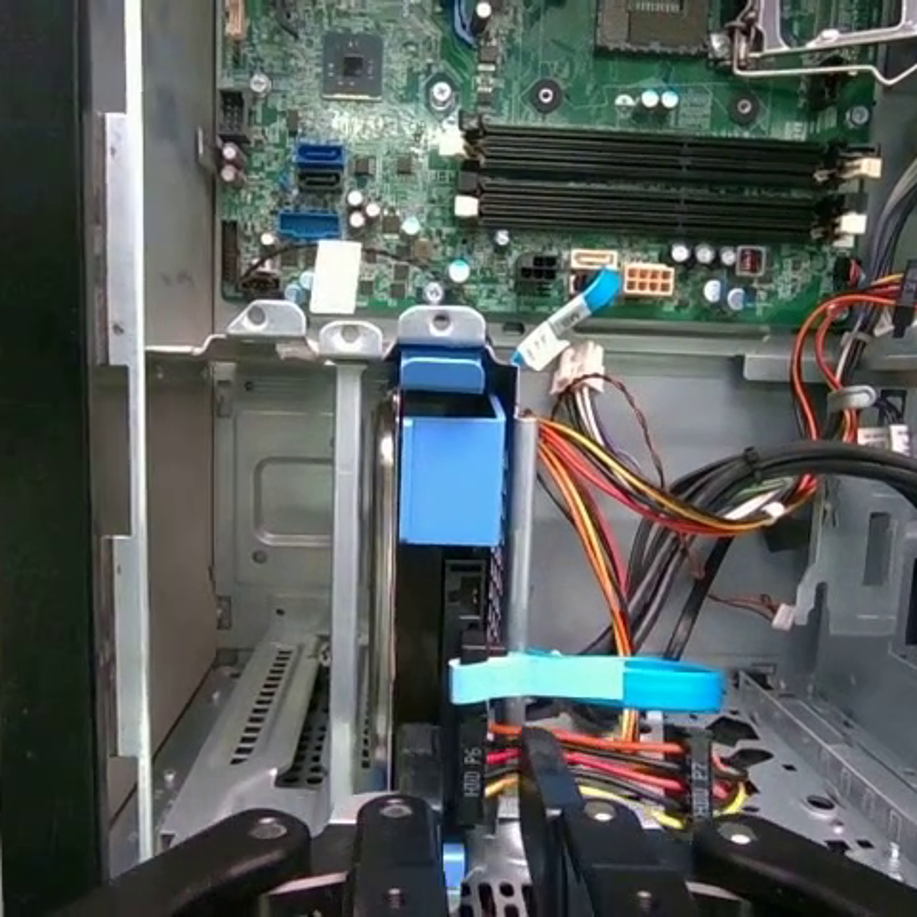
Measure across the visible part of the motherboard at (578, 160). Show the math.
Real size ≈ 23.7 cm
Endpoints: (220, 155), (869, 165)
Apparent size = sqrt((869 - 220)^2 + (165 - 155)^2) = 649 px
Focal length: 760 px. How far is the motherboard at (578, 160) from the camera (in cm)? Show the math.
Depth = focal length * real size / apparent size = 760 * 23.7 / 649 = 27.8 cm
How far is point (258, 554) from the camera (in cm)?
31.8
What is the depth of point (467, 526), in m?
0.158
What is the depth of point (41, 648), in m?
0.141
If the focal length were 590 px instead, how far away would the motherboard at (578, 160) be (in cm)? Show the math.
Depth = focal length * real size / apparent size = 590 * 23.7 / 649 = 21.5 cm
